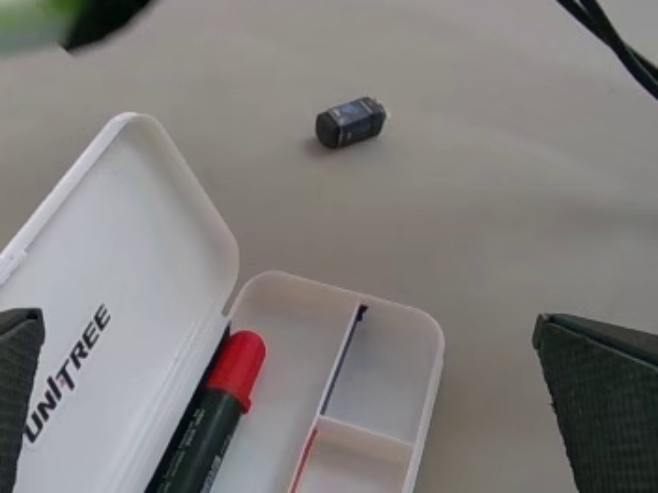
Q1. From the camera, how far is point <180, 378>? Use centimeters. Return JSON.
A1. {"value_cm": 26.2}

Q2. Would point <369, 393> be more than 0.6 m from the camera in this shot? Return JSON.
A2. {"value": false}

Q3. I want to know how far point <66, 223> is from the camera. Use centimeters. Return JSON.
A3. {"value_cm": 21.9}

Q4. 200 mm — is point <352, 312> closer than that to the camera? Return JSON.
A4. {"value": false}

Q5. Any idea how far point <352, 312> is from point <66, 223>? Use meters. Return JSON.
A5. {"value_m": 0.137}

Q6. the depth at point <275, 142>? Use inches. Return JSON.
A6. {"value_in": 15.8}

